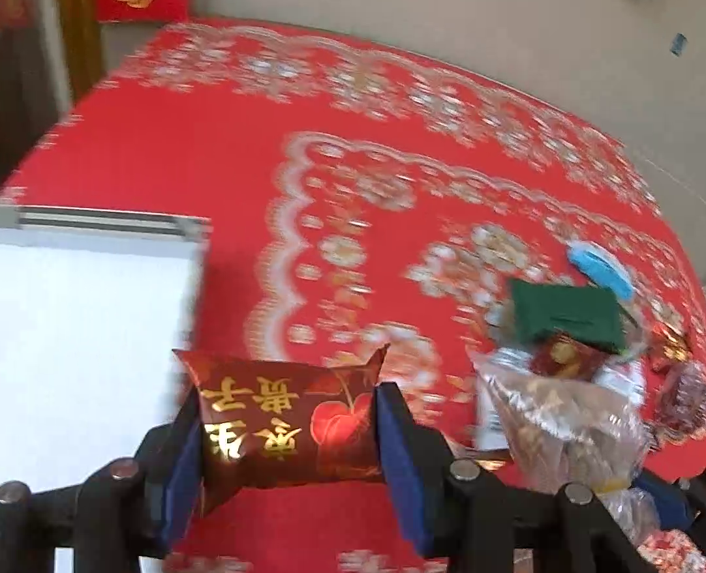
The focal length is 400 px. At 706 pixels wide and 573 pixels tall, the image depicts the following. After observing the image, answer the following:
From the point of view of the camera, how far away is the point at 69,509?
57mm

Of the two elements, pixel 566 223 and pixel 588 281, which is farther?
pixel 566 223

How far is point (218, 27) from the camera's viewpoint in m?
0.470

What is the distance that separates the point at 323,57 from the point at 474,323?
0.400 meters

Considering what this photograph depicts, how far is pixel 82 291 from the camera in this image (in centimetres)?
19.6

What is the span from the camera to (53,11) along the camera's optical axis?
0.369 metres

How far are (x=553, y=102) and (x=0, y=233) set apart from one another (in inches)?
31.97

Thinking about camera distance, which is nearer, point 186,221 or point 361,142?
point 186,221

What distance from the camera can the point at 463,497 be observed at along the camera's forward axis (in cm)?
7.4

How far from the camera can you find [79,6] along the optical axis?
40.8 centimetres

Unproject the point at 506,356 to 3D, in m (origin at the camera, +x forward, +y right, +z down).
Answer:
(0.232, 0.096, 0.042)

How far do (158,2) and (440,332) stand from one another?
0.617 meters

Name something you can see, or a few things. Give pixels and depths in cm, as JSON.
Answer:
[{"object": "red patterned desk", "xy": [181, 154], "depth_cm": 29.0}, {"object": "white-lined box", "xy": [38, 222], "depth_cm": 18.8}, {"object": "green packet", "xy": [569, 313], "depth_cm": 24.8}, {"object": "dark red snack packet", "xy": [292, 427], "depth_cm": 10.3}]

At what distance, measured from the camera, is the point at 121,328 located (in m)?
0.193

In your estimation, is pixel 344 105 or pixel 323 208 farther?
pixel 344 105

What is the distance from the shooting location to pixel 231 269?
24.0 cm

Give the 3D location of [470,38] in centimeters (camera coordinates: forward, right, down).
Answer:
(54.8, 20.7, -40.1)

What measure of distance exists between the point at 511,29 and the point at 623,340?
543 millimetres
